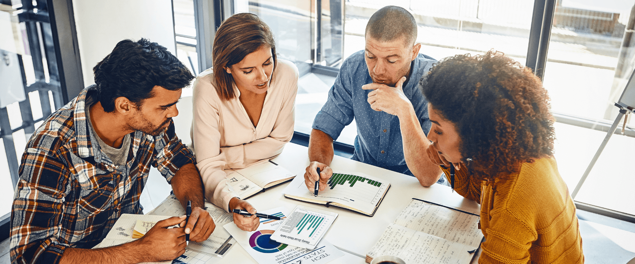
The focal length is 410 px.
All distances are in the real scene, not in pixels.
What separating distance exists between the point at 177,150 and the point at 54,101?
55.9 inches

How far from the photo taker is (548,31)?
8.43 ft

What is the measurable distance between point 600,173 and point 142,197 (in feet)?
10.1

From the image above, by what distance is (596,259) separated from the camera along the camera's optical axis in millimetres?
2396

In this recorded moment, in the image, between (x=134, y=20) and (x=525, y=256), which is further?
(x=134, y=20)

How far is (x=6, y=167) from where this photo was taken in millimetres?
2553

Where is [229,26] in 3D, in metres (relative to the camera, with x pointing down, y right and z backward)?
(-0.47, -0.39, -1.81)

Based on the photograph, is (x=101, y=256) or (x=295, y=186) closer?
(x=101, y=256)

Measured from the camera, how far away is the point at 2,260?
2314 mm

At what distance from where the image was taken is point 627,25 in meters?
2.46

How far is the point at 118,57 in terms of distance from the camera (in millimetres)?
1438

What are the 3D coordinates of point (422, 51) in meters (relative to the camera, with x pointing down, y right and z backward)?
(-0.60, 0.78, -3.05)

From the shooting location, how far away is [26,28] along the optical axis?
2.42 metres

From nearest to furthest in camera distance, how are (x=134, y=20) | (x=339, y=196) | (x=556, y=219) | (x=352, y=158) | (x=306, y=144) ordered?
(x=556, y=219) → (x=339, y=196) → (x=352, y=158) → (x=134, y=20) → (x=306, y=144)

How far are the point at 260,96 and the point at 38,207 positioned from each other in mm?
1037

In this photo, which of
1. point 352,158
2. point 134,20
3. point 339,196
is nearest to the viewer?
point 339,196

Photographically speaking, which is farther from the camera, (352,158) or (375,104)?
(352,158)

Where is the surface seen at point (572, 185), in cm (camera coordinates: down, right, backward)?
(39, 186, -299)

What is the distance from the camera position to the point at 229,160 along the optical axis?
74.1 inches

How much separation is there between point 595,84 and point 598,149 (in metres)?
0.50

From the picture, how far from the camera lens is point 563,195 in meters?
1.14

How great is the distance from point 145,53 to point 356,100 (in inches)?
41.6

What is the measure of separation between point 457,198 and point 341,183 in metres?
0.46
